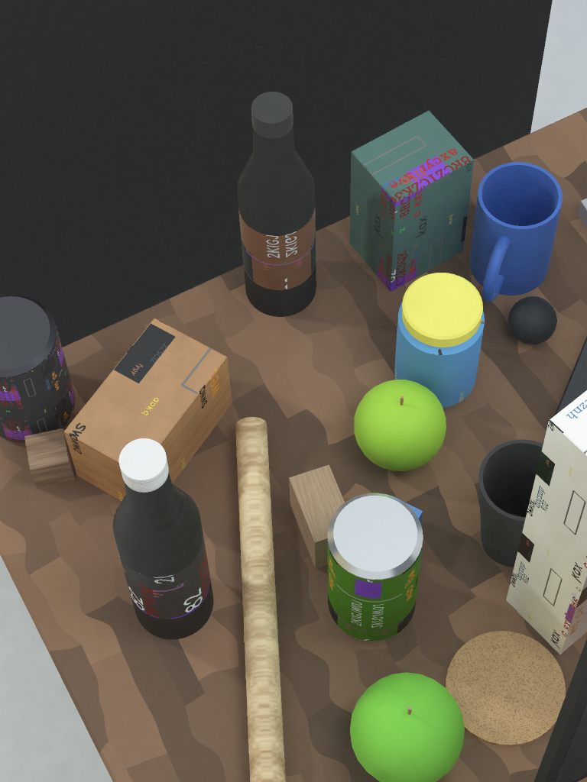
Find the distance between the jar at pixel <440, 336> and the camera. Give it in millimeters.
1196

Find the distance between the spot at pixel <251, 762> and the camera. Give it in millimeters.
1123

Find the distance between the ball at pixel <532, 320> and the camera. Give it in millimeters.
1285

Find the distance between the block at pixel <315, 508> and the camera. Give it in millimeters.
1191

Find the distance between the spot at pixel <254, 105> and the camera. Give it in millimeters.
1152

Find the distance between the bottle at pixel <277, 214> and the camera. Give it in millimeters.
1214

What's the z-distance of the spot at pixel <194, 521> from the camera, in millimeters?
1078

